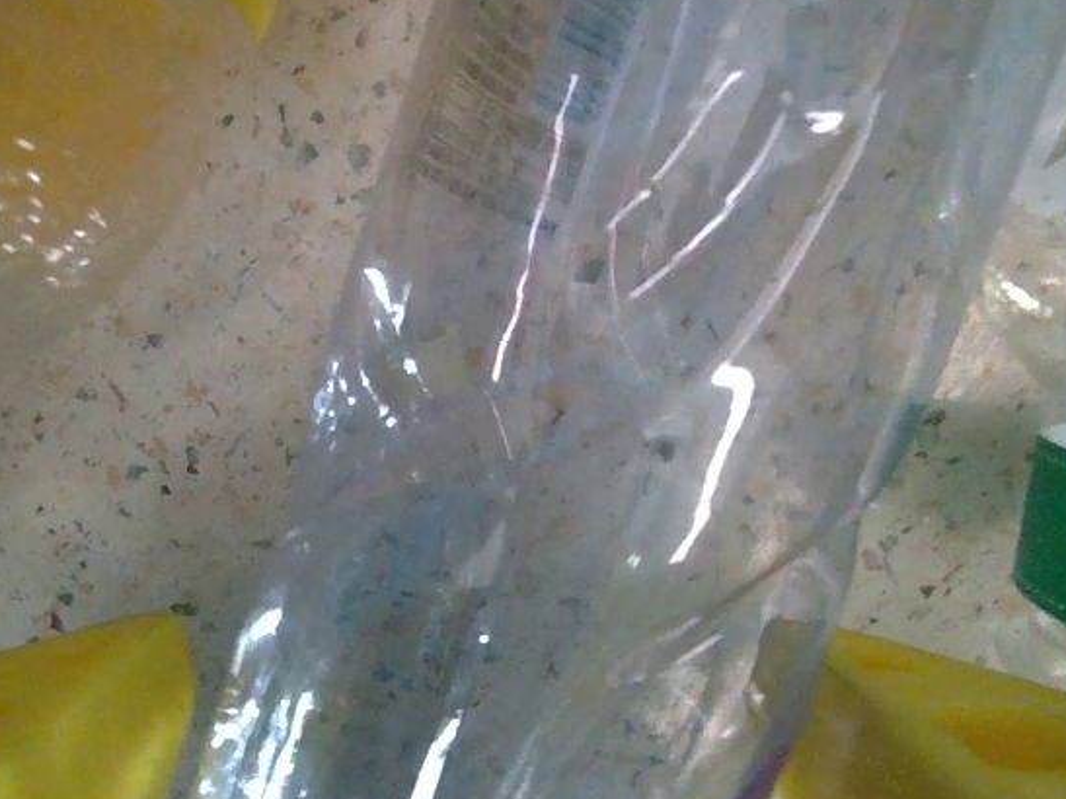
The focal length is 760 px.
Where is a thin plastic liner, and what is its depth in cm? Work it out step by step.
Location: (706, 158)
Opposite edges: (347, 286), (892, 464)
Size in the image = sqrt((892 - 347)**2 + (464 - 286)**2) = 573 px
Real size ~ 8.1 cm
Depth = focal length * real size / size in the image = 760 * 8.1 / 573 = 10.7 cm
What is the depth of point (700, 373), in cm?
10.6
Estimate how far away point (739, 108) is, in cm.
10.2
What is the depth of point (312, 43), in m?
0.10
